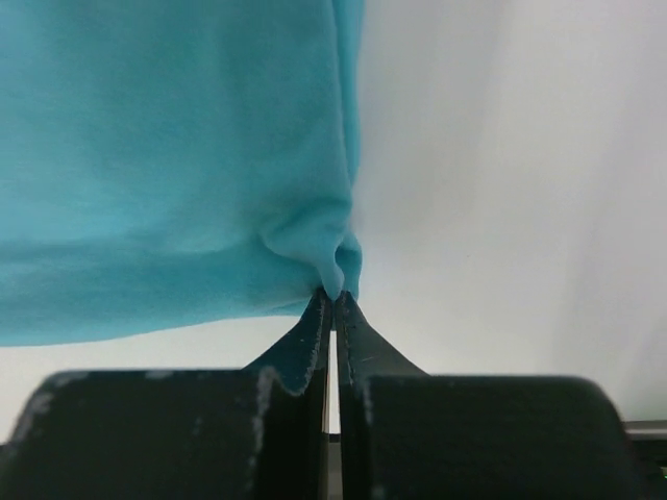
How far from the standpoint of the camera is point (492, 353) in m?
0.216

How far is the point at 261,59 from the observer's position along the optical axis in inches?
4.94

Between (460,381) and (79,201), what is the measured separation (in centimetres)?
15.3

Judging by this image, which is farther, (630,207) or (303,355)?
(630,207)

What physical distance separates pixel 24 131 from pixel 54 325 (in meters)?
0.081

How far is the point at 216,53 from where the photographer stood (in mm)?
124

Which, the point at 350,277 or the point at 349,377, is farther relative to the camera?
the point at 350,277

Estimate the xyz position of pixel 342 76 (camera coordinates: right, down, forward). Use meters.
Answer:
(0.003, -0.056, 0.133)

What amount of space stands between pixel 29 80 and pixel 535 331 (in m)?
0.232

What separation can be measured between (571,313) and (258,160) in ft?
0.544

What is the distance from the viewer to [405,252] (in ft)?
0.589

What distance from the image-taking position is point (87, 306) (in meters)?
0.167

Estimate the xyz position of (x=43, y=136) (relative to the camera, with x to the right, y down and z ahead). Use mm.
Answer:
(-96, -37, 136)

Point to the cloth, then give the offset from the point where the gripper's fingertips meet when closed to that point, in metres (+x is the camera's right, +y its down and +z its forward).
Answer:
(167, 167), offset (-0.056, -0.045, -0.009)

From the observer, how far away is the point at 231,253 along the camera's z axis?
15.9 centimetres

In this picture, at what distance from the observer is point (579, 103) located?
142mm

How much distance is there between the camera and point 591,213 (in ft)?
0.547

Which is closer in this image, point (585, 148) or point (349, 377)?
point (349, 377)
